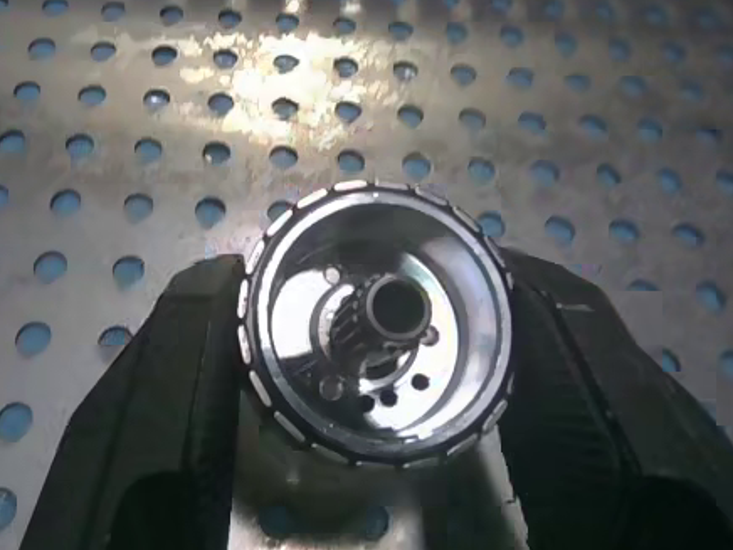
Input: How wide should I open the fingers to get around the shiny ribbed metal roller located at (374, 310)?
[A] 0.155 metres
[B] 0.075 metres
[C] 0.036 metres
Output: C
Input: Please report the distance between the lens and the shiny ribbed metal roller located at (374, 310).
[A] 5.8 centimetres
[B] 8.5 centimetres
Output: B
